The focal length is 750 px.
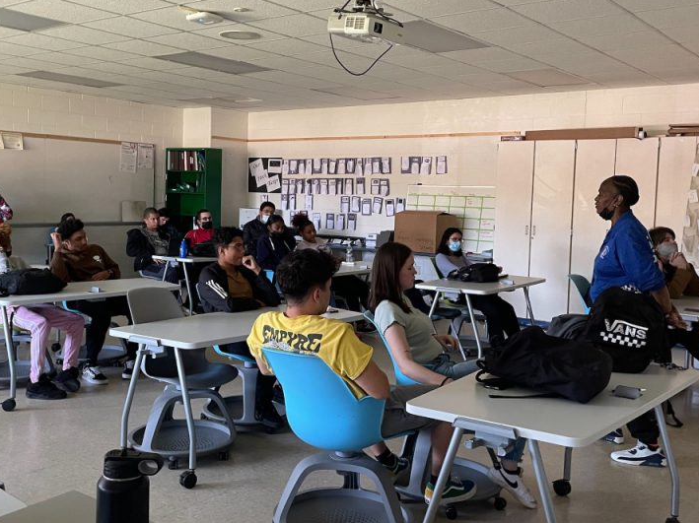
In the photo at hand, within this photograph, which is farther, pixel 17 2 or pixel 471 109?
pixel 471 109

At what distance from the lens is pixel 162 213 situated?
10.3 metres

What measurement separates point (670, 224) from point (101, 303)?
554 cm

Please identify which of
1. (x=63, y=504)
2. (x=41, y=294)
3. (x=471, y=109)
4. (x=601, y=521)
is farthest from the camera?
(x=471, y=109)

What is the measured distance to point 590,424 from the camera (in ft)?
7.85

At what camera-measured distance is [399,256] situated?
3361mm

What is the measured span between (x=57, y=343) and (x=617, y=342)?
4.90 meters

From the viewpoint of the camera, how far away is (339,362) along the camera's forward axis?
267cm

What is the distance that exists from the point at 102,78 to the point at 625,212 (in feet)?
20.3

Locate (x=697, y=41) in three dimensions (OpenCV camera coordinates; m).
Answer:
(2.62, -1.66, 5.79)

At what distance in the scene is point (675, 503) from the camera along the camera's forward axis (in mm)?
3220

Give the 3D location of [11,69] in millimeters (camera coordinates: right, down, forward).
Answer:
(-3619, -2058, 7767)

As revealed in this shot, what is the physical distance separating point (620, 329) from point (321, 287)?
4.37ft

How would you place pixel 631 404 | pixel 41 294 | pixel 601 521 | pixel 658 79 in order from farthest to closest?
pixel 658 79 > pixel 41 294 > pixel 601 521 > pixel 631 404

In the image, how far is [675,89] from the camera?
7873 mm

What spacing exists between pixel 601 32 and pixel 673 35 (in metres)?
0.55

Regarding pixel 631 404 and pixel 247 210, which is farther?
pixel 247 210

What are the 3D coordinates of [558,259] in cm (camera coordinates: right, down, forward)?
(228, -3, 835)

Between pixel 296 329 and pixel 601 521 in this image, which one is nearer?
pixel 296 329

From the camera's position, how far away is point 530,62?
6.76 m

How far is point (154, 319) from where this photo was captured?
427 cm

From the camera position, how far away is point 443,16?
5148 millimetres

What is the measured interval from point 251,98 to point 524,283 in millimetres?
4759
